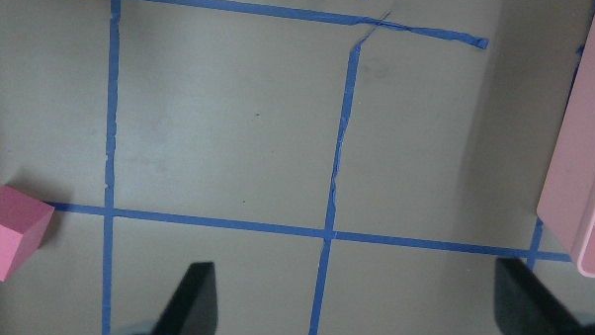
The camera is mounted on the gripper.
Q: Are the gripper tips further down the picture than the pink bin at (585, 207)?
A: yes
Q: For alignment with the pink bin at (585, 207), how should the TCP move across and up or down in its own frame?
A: 0.228 metres right / 0.060 metres down
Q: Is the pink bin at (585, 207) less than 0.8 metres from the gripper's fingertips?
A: yes
